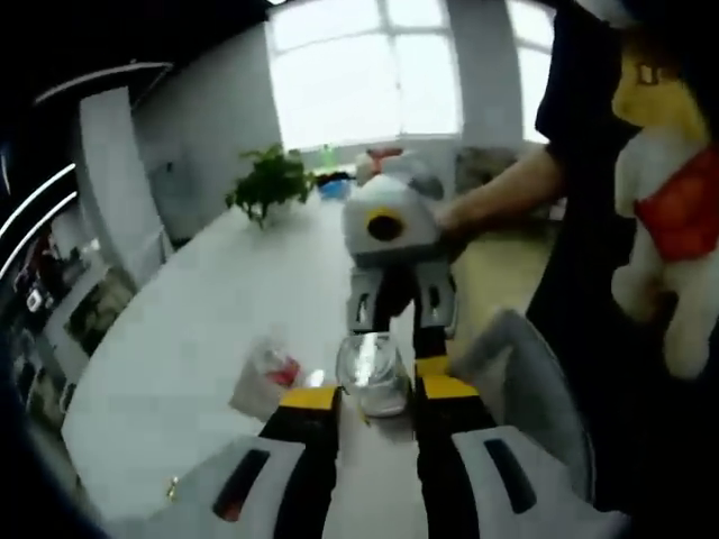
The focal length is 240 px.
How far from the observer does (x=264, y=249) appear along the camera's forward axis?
31.95 inches

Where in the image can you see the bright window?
(365,67)

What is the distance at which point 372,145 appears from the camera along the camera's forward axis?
209.7cm

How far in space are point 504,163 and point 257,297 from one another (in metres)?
2.199

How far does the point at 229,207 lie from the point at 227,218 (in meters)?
0.453

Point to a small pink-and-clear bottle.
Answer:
[283,372]

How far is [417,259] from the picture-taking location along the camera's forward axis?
19.6cm

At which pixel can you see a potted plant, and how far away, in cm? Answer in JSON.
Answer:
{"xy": [266, 185], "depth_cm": 82.2}

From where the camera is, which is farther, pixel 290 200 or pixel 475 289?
pixel 475 289

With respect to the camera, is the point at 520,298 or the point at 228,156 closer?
the point at 520,298

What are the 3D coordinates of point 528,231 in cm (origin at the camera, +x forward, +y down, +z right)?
(214.3, -40.3, 177.9)

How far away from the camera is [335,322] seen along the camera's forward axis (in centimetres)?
49.3

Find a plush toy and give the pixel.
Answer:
(669, 213)

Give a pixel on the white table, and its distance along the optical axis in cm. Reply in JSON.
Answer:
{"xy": [180, 337], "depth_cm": 49.3}

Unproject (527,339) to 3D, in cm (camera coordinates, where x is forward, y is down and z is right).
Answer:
(23.2, 8.6, 19.6)

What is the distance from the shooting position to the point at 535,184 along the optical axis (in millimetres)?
230

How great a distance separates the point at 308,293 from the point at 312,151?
2.038 meters

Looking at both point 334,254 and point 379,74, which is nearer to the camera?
point 334,254

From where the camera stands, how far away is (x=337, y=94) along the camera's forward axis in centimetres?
184.3

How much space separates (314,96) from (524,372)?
99.88 inches

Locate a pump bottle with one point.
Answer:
(372, 376)

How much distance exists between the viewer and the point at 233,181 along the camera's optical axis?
241.3 cm

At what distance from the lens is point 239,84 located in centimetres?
171.9
